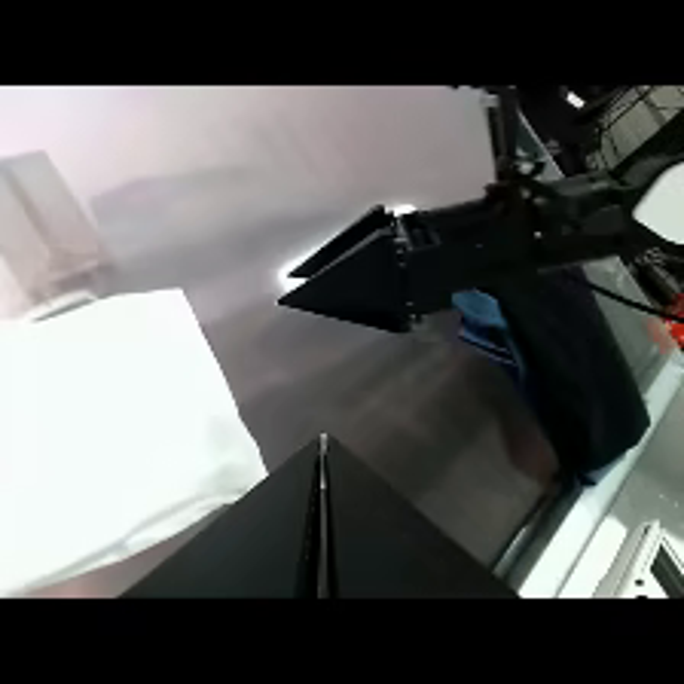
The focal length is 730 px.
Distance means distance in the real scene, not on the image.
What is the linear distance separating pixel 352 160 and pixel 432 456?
1.120 ft

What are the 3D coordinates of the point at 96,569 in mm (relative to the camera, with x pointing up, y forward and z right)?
(-144, 489, -148)

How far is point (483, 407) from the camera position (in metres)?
0.796

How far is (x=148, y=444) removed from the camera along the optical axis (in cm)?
54.4

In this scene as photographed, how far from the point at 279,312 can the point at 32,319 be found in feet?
0.732

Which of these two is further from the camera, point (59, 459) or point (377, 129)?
point (377, 129)

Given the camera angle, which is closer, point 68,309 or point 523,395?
point 68,309

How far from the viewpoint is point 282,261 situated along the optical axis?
698 mm

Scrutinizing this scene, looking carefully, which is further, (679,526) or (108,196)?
(679,526)

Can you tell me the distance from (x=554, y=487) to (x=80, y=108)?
618 millimetres

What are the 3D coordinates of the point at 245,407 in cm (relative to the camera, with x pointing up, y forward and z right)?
(-4.5, 60.9, -6.1)

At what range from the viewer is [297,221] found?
730 millimetres

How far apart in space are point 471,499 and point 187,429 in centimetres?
31.3

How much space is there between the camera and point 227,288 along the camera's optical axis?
645 millimetres

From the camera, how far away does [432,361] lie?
77.2cm

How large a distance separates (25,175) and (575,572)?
0.661m

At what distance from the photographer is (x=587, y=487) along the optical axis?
0.854m

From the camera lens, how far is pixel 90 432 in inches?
20.50

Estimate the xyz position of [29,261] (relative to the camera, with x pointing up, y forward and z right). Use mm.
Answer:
(69, 541, -214)

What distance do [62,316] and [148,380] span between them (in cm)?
7.9

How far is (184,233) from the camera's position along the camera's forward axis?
2.096 ft
